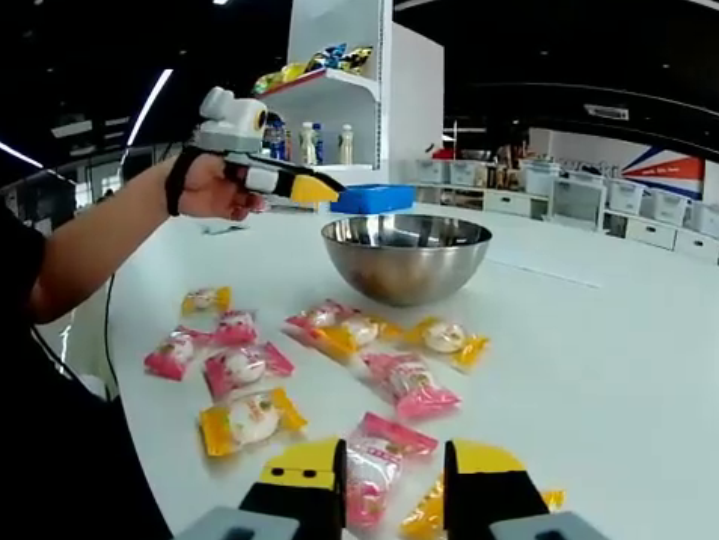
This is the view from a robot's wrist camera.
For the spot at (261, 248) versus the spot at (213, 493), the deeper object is the spot at (261, 248).
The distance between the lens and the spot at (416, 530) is 11.8 cm.
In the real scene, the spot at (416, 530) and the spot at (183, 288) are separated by 47.2 cm, point to point.
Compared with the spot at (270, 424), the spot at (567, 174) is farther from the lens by 170.1 cm.
